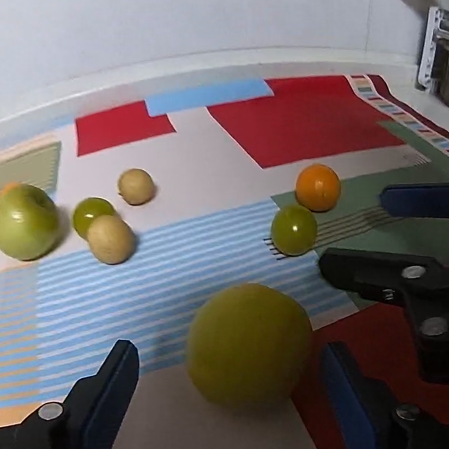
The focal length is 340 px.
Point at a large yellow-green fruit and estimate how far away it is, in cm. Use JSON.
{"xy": [248, 345], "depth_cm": 10.9}
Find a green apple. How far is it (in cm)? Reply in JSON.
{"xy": [26, 229], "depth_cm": 17.8}
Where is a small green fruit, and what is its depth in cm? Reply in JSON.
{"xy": [92, 214], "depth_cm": 19.8}
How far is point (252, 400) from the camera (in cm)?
11.0
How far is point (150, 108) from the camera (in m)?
0.354
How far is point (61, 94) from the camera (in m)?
0.332
